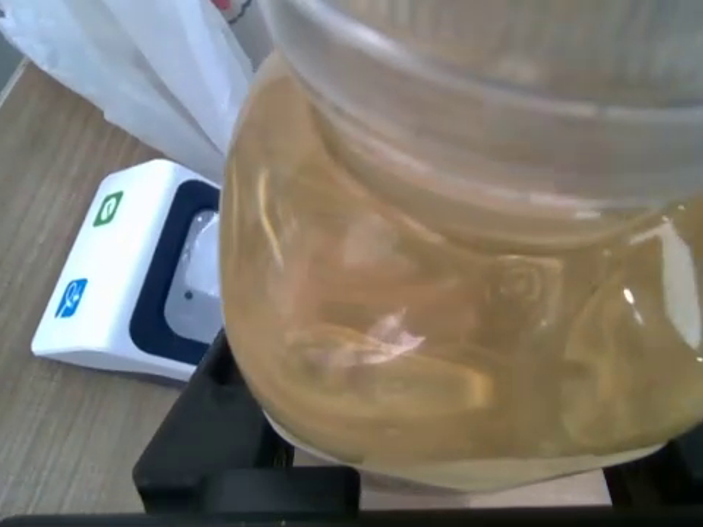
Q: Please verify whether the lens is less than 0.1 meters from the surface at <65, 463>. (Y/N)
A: N
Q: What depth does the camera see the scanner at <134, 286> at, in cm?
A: 21.0
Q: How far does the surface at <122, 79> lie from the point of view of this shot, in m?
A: 0.235
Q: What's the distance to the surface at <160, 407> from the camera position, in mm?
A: 265
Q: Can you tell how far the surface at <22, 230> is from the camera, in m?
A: 0.230
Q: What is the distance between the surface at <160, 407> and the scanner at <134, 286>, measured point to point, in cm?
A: 8.8
